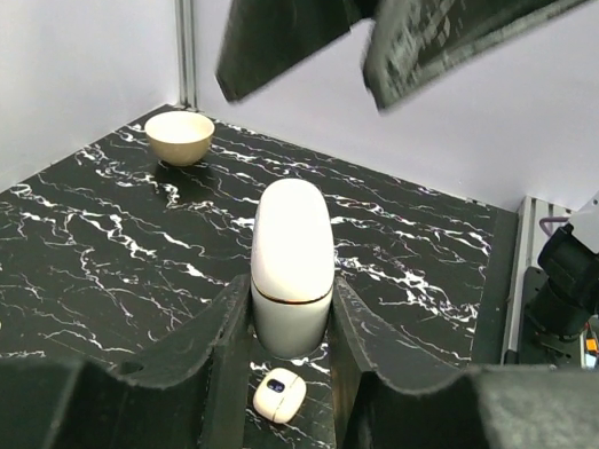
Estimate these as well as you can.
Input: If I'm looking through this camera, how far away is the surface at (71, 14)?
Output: 681 mm
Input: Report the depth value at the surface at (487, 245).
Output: 703 mm
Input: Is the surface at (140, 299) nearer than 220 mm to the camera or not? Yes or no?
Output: No
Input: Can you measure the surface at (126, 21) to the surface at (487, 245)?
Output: 724 mm
